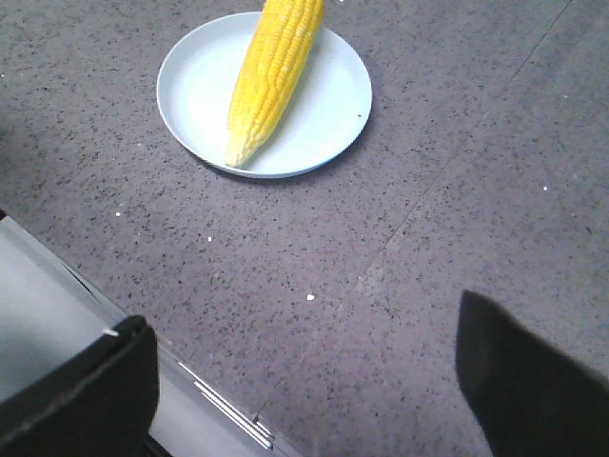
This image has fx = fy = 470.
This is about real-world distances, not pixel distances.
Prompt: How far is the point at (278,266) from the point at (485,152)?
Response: 8 in.

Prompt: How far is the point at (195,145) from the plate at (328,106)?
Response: 5 in.

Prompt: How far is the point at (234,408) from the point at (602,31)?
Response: 21 in.

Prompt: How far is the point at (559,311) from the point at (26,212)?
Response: 16 in.

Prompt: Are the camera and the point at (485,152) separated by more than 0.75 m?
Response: No.

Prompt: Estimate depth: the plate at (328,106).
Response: 17 in.

